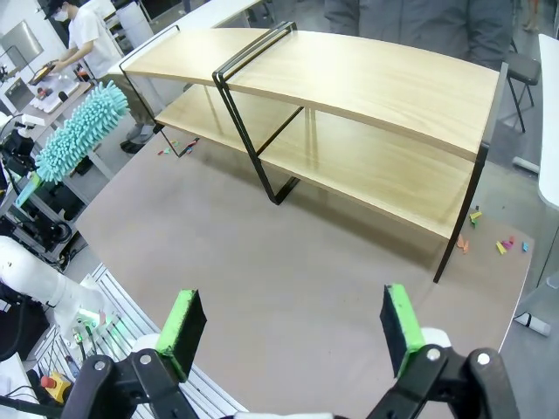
Prompt: What is the distance between the camera and the spot at (282, 386)? Measure in mm. A rough figure will do.
Response: Estimated at 515 mm.

Prompt: Distance of the spot at (184, 22) from camera < 1000 mm? Return a boolean.
Response: False

Prompt: Can you tell how far the spot at (431, 154) is from the camera? Measure in mm. A rough figure will do.
Response: 525 mm.

Prompt: Is the spot at (218, 209) more distant from the camera than 1600 mm? Return a boolean.
Response: False

